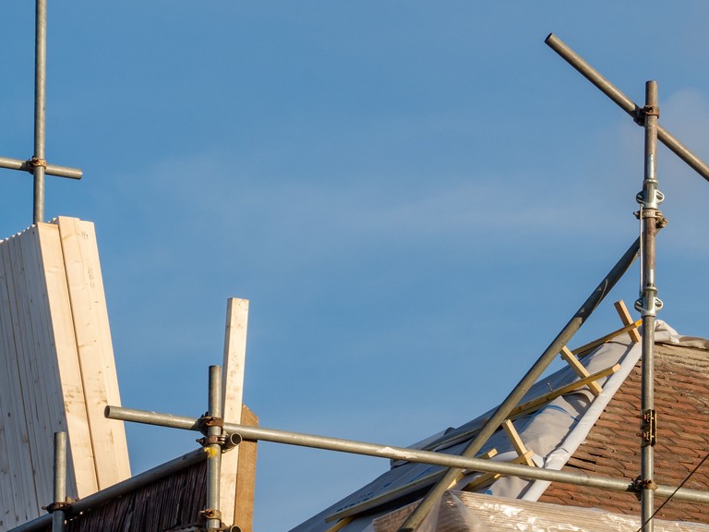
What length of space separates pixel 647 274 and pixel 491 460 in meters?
1.34

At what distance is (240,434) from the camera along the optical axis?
1148 cm

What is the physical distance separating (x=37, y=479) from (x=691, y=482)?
165 inches

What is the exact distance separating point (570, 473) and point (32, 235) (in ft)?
10.3

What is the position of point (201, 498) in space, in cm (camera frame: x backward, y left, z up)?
(-1158, 67, -101)

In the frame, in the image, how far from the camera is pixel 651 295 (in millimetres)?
12483

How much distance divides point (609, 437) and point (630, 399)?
59 cm

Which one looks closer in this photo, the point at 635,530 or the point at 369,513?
the point at 635,530

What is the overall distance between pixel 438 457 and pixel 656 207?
72.4 inches

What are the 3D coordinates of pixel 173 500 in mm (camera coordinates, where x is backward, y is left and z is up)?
(-11830, 809, -1044)

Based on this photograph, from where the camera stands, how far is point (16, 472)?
44.8 ft

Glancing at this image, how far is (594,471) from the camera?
15094mm

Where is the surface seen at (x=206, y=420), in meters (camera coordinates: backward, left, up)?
(-11.40, 0.64, -0.66)

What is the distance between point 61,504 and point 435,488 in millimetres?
1886

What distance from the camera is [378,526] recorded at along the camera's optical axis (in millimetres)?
13391

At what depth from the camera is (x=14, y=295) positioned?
13.9 m

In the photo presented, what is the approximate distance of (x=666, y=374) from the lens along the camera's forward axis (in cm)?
1736

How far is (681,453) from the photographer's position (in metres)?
16.0

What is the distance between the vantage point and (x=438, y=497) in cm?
1274
